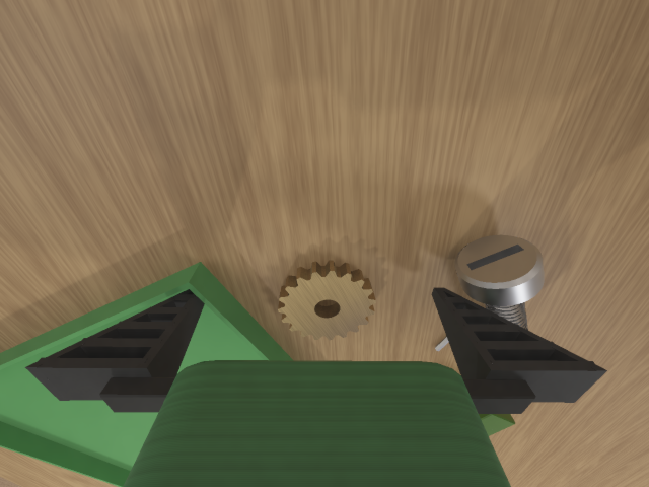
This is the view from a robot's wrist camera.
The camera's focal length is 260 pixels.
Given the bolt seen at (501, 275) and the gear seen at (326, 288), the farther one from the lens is the gear.
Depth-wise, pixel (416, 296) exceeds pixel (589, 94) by 49 mm.
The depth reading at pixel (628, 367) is 188 mm.
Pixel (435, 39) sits 80 mm from the camera.
